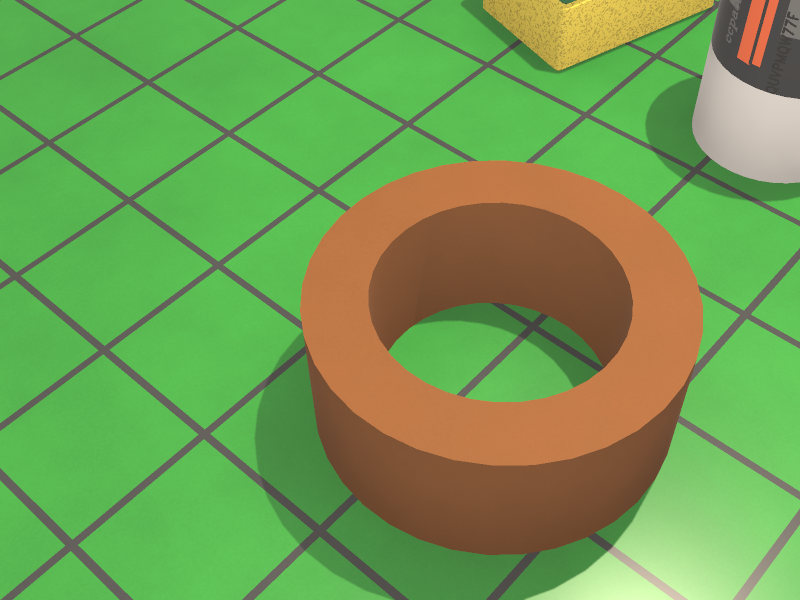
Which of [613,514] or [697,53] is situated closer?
[613,514]

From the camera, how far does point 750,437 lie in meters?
0.33

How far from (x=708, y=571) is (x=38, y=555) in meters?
0.19

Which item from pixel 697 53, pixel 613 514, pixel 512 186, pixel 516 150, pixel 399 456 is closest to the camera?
pixel 399 456

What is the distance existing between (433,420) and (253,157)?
7.06 inches

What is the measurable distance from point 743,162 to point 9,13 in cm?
33.1

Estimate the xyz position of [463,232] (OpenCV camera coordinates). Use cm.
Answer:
(2.0, -2.2, 34.0)

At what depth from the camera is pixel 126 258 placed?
38.5cm

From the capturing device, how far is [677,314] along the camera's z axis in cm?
30.0

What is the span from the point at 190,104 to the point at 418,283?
15.3 centimetres

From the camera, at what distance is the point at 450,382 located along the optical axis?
1.134 feet

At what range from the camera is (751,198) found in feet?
1.31

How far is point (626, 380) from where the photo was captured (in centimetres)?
28.5

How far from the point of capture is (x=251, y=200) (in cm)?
40.4

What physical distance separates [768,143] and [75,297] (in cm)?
25.7

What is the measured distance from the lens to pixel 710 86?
399 millimetres

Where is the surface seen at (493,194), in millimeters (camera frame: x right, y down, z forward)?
(29, -33, 333)

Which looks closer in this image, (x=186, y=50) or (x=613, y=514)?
(x=613, y=514)

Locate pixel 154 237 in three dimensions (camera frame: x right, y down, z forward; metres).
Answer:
(-0.091, -0.023, 0.392)

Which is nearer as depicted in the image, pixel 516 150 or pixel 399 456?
pixel 399 456

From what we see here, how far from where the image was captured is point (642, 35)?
0.46 metres

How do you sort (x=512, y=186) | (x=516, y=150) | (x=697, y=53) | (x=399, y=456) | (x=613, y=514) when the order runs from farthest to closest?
1. (x=697, y=53)
2. (x=516, y=150)
3. (x=512, y=186)
4. (x=613, y=514)
5. (x=399, y=456)

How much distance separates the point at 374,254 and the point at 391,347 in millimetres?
48
